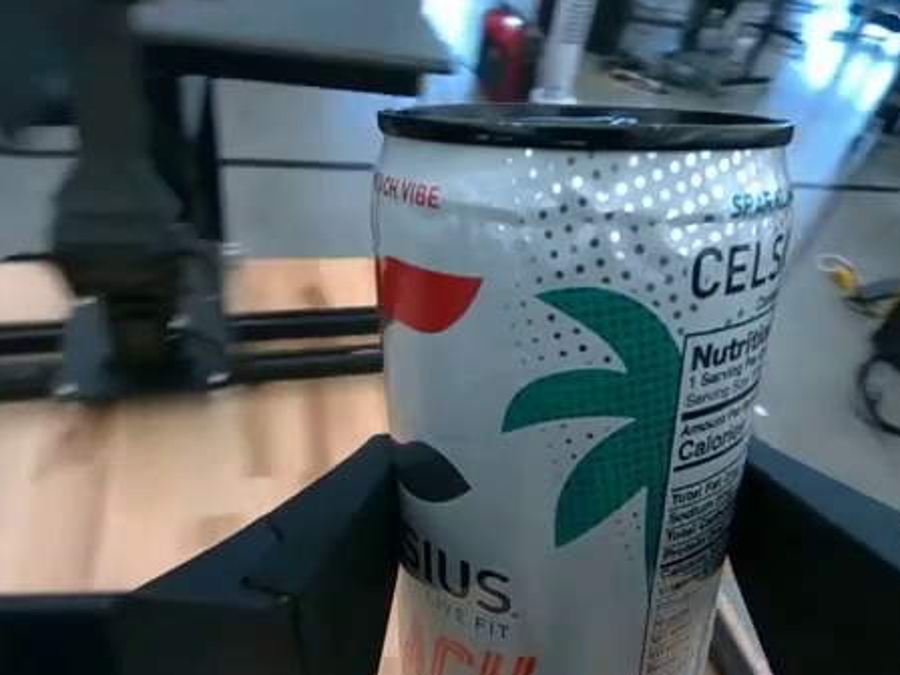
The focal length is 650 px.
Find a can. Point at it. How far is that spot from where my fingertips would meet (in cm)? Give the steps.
Where the fingertips would meet: at (569, 458), depth ≈ 10.9 cm
Can: at (585, 416), depth ≈ 7.4 cm
Ahead = object depth - fingertip depth = 7.4 - 10.9 = -3.5 cm
Right of the fingertips ≈ -0.2 cm
Down from the fingertips ≈ -1.1 cm
Distance = sqrt(ahead^2 + right^2 + down^2) = sqrt((-3.5)^2 + (-0.2)^2 + (-1.1)^2) = 3.7 cm
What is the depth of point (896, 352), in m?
2.119
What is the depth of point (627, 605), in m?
0.084
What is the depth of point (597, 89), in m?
3.850
